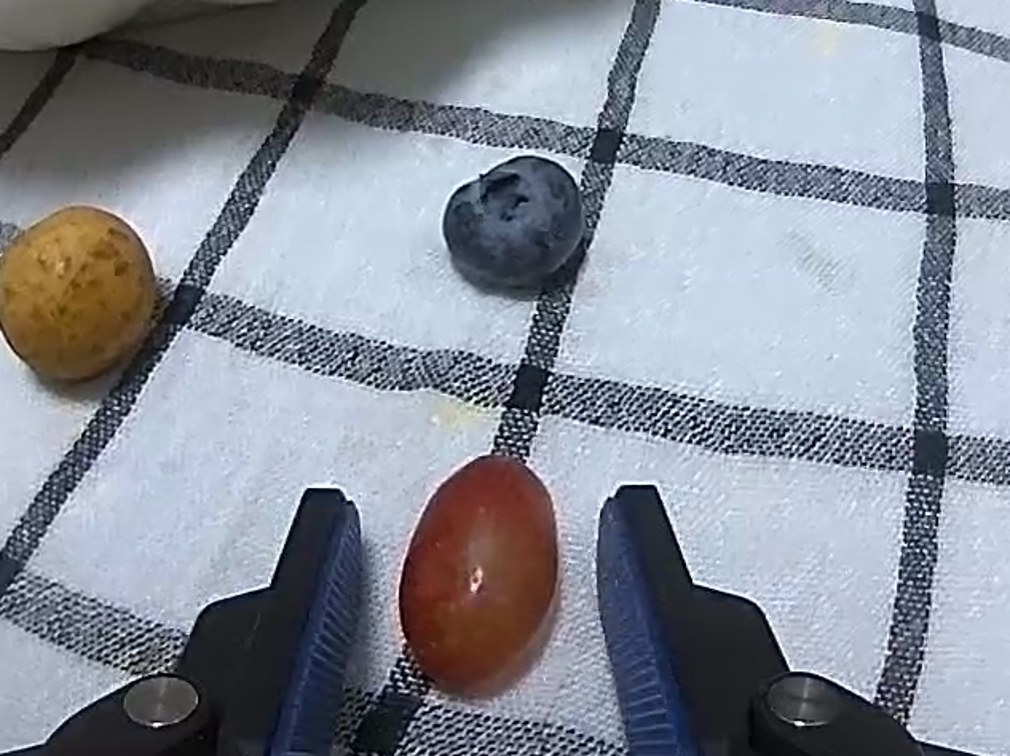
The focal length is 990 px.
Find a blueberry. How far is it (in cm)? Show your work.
Pixel: (511, 217)
Edges: (453, 267), (581, 189)
Size in the image = √((581 - 453)² + (267 - 189)²) = 150 px
Actual size ≈ 2.3 cm
Distance = focal length × actual size / size in the image = 990 × 2.3 / 150 = 15.2 cm
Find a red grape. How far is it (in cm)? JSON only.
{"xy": [481, 571], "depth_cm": 11.2}
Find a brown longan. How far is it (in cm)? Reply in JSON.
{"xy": [75, 295], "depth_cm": 13.5}
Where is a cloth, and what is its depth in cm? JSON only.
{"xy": [943, 429], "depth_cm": 13.3}
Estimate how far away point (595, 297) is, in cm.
15.4
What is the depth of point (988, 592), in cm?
11.6
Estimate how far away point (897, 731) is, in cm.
6.9
